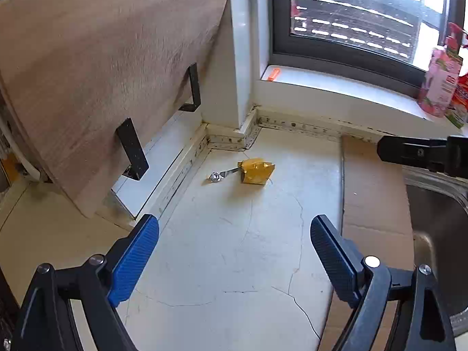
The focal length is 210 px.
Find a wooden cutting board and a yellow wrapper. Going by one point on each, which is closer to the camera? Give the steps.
Wooden cutting board: at (89, 48), depth ≈ 9.9 cm
Yellow wrapper: at (254, 170), depth ≈ 36.5 cm
Depths: 9.9 < 36.5
Closer: wooden cutting board
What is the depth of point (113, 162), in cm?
20.1
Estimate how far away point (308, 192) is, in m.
0.37
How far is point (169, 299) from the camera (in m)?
0.26
